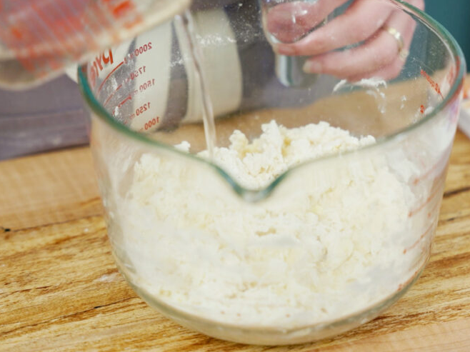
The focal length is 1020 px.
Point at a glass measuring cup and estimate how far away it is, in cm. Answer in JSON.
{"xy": [306, 206], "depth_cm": 57.0}
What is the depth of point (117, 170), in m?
0.60
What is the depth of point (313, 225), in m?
0.59
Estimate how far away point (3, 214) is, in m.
0.75
